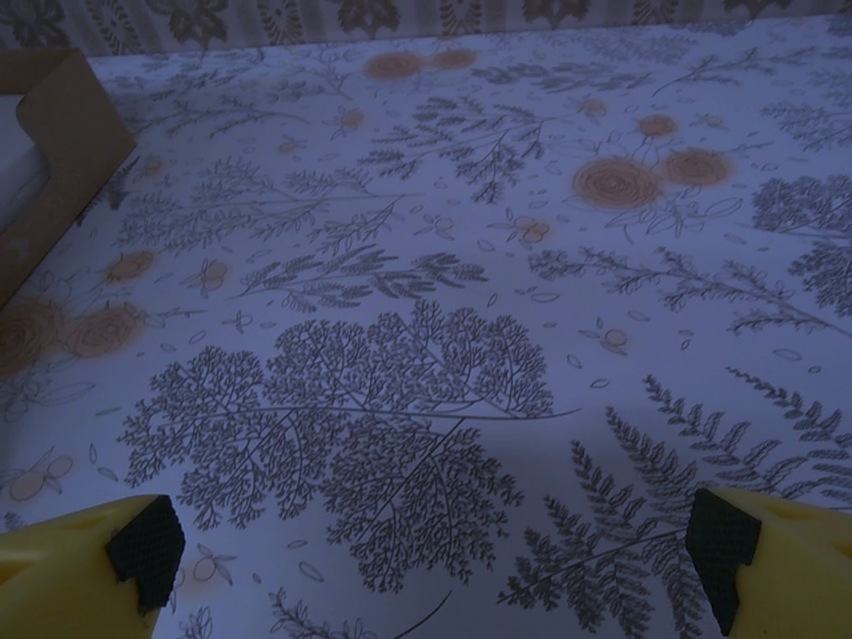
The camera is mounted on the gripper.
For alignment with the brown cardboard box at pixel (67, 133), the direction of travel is left.
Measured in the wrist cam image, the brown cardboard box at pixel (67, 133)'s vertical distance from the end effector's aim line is 4.7 centimeters up.
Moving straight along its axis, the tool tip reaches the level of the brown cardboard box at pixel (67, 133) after 20.9 centimeters.
